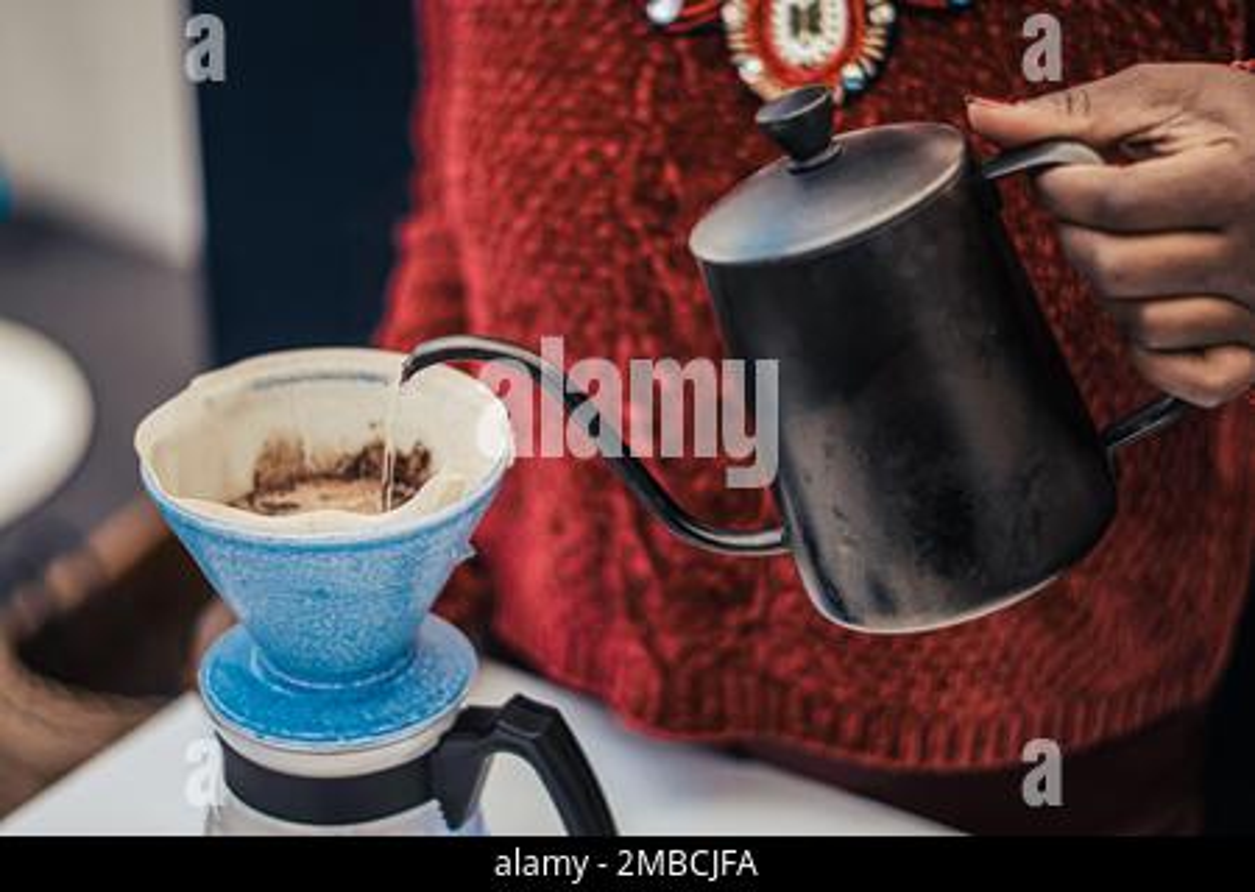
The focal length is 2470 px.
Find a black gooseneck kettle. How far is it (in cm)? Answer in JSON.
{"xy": [891, 377], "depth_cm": 70.6}
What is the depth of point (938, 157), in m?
0.697
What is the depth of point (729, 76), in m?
0.812
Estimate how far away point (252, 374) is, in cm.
77.9
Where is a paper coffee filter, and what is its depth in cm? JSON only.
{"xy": [322, 427], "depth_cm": 78.7}
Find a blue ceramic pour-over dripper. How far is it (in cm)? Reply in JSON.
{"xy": [327, 564], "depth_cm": 71.8}
